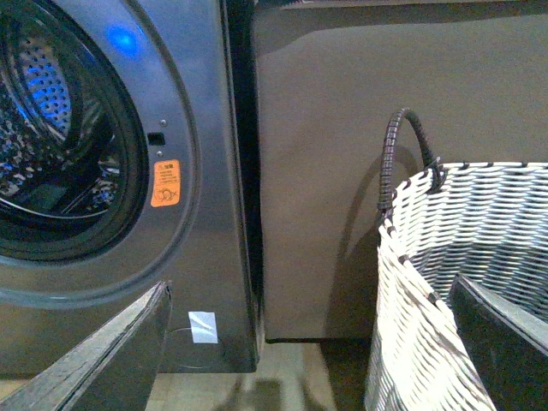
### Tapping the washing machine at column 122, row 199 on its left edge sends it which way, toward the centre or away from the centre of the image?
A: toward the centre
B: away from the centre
A

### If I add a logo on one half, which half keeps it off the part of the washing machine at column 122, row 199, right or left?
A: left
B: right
B

